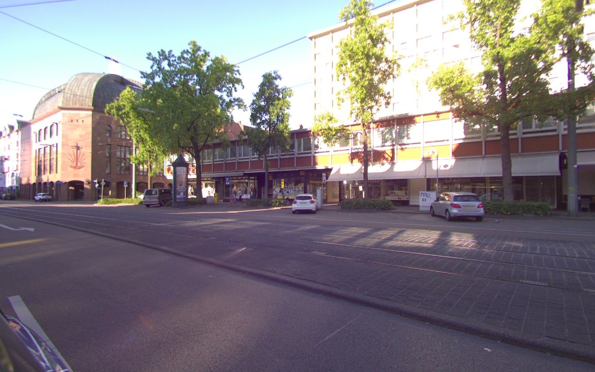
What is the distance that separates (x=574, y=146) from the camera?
1850cm

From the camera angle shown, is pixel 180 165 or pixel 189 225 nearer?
pixel 189 225

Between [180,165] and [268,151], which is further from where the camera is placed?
[268,151]

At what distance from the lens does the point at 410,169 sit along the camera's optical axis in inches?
1089

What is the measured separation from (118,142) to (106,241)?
2352 inches

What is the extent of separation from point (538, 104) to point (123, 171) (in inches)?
2528

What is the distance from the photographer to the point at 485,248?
7.86m

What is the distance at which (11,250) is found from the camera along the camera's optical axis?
26.3ft

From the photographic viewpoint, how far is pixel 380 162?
29564 mm

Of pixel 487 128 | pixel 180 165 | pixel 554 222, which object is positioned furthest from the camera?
pixel 180 165

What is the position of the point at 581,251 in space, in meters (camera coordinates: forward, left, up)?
(7.31, -6.34, -1.42)

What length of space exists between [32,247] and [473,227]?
1608 cm

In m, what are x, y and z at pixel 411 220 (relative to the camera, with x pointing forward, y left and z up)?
(19.01, -6.70, -1.95)

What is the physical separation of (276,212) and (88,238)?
55.6 ft

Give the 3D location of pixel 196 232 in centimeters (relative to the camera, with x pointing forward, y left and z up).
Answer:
(1080, 341, -153)

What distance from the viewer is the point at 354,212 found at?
24204 mm

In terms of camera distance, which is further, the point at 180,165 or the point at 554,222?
the point at 180,165

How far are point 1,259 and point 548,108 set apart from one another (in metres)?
24.1

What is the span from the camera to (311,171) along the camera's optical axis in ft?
119

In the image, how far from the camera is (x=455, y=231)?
1242 centimetres

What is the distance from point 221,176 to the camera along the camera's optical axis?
42189 mm

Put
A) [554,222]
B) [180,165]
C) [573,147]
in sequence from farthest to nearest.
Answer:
[180,165]
[573,147]
[554,222]

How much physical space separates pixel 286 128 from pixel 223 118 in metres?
6.91
